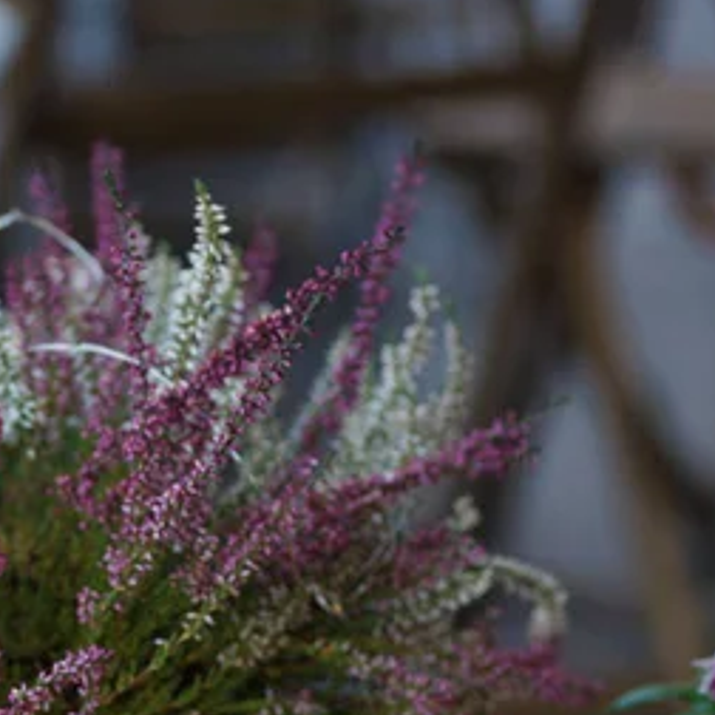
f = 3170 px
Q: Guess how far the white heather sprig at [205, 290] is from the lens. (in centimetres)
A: 90.6
